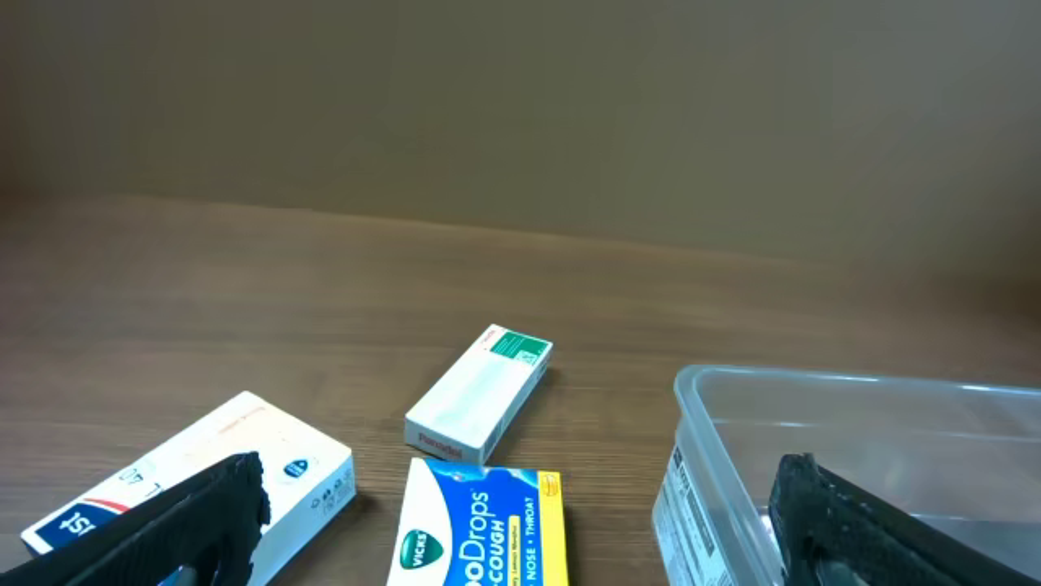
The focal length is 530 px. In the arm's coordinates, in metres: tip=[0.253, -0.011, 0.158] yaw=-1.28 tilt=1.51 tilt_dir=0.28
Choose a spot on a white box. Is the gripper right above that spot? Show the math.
White box: pixel (457, 422)
Going straight down, the gripper lands: below the picture
Offset right in the picture ≈ -0.017 m
Offset up in the picture ≈ 0.163 m
Picture right, in the arm's axes = (cos(yaw), sin(yaw)) = (cos(-1.28), sin(-1.28)) = (0.287, -0.958)
Picture up, in the arm's axes = (-sin(yaw), cos(yaw)) = (0.958, 0.287)
Move = offset right * picture right + offset up * picture up = -0.017 * (0.287, -0.958) + 0.163 * (0.958, 0.287) = (0.151, 0.063) m
Target = tip + move = (0.253, -0.011) + (0.151, 0.063) = (0.404, 0.052) m
Distance to move = sqrt(0.151^2 + 0.063^2) = 0.164 m
Lined up (within 0.02 m)? 0.164 >= 0.02, so no
